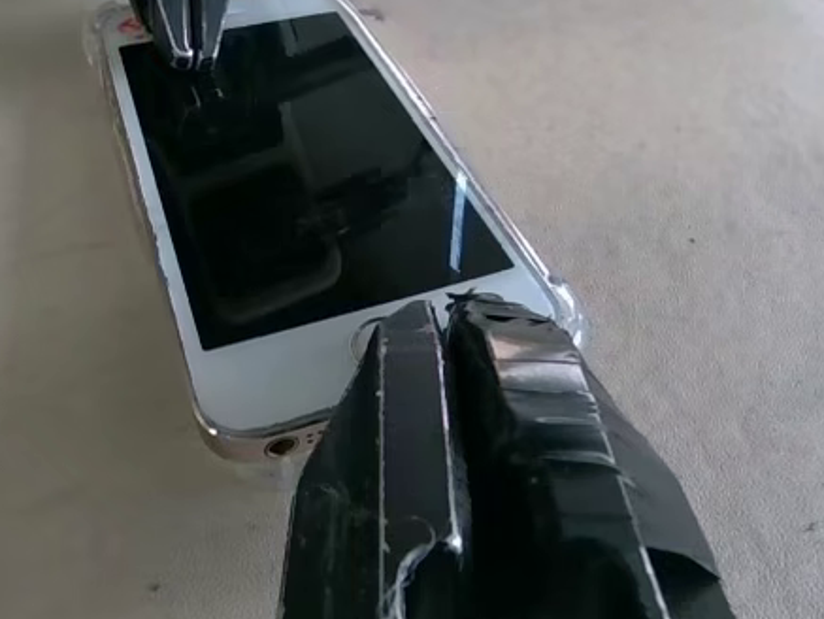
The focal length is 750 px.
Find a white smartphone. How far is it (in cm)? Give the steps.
Position in the image: (308, 199)
Endpoints: (154, 246), (459, 162)
Size in pixels = √((459 − 154)² + (246 − 162)²) = 316 px
Actual size ≈ 6.0 cm
Distance from the camera = focal length × actual size ÷ size in pixels = 750 × 6.0 ÷ 316 = 14.2 cm
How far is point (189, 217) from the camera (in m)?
0.131
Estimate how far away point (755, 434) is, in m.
0.118
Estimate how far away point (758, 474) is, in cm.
11.4
